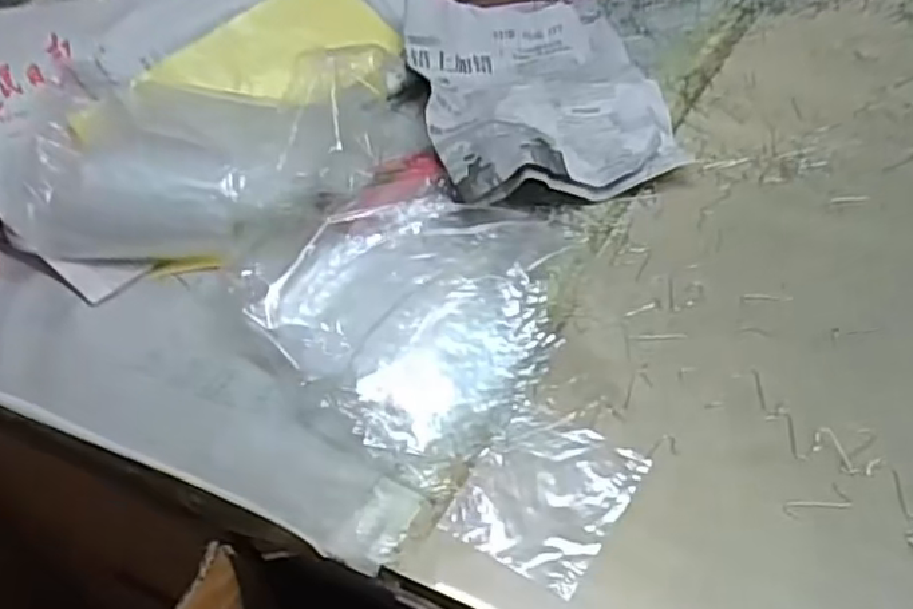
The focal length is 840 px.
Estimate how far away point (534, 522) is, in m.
0.465
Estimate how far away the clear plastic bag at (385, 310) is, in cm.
56.6
